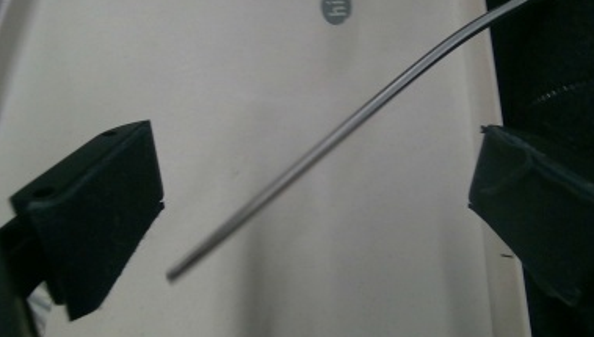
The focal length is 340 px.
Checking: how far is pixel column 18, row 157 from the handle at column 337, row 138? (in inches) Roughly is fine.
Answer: 6 in
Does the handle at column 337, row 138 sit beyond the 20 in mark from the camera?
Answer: no
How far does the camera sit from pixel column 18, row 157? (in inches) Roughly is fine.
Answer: 7 in
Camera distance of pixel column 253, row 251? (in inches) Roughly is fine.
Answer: 6 in
